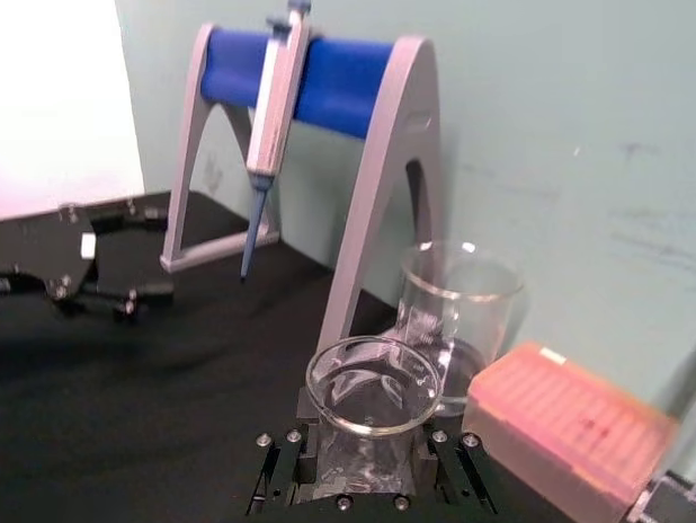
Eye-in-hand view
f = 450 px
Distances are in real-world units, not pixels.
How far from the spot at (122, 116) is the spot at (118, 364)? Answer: I get 29.9 in.
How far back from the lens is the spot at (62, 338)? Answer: The camera is 16.2 in from the spot at (62, 338).
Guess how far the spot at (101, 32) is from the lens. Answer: About 34.2 in.
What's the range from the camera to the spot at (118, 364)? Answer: Approximately 15.2 in.
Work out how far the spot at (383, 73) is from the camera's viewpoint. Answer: Around 12.2 in.
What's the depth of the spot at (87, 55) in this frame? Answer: Depth: 34.2 in.
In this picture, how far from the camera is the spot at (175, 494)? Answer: 11.2 in from the camera.
